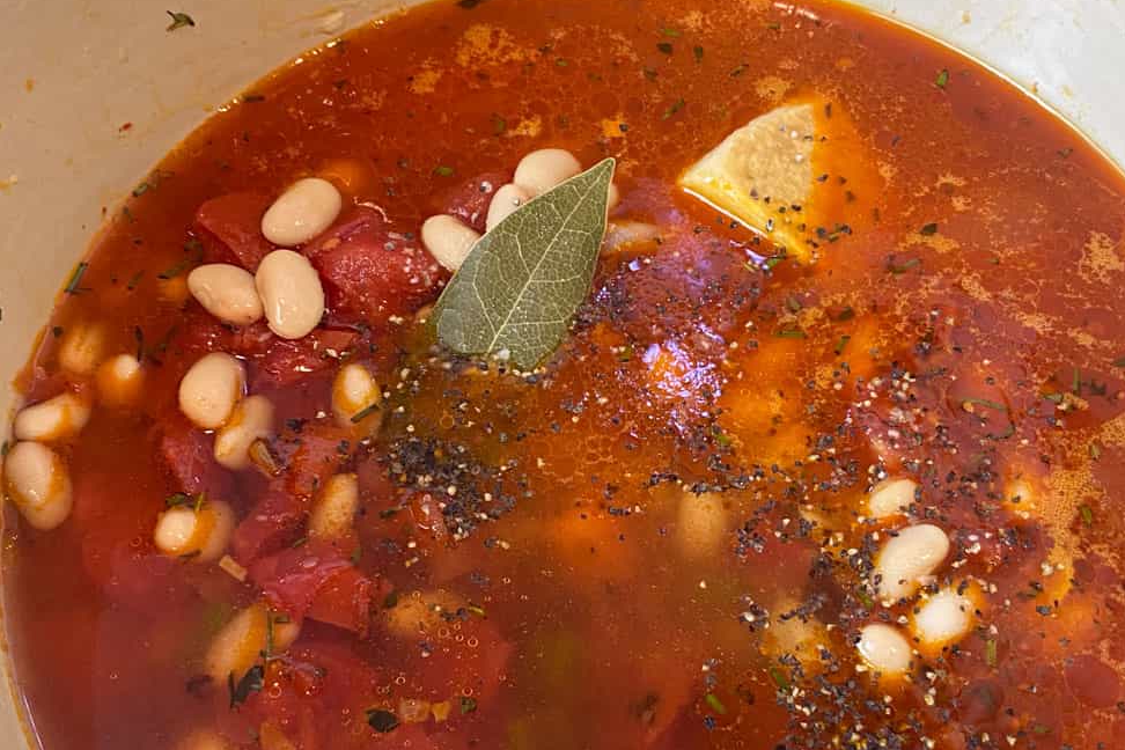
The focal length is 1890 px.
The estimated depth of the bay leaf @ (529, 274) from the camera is 348 millimeters.
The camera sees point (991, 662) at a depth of 326 millimeters.
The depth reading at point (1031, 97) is 388 millimeters.
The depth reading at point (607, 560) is 336 millimeters.
